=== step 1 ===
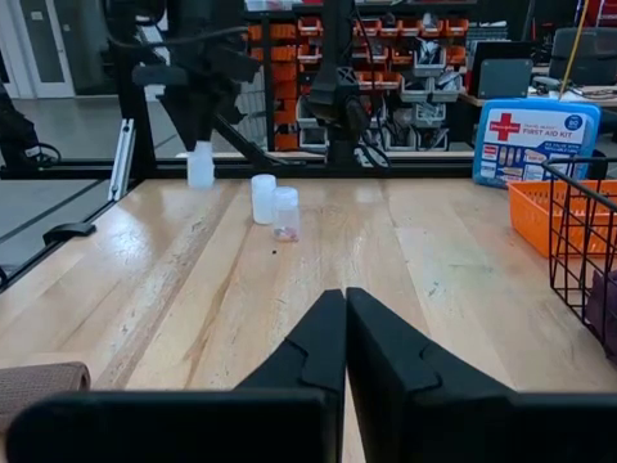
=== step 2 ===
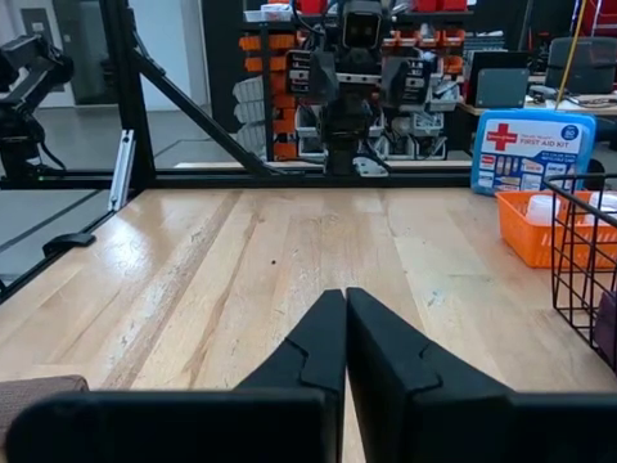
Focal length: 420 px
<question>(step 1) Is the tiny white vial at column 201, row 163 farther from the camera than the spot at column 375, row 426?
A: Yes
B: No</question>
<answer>A</answer>
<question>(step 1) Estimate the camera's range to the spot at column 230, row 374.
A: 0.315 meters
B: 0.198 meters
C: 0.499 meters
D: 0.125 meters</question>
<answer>A</answer>
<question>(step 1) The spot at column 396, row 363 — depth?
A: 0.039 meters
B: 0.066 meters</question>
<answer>B</answer>
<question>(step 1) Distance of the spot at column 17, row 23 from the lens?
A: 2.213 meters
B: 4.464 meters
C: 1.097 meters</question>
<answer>B</answer>
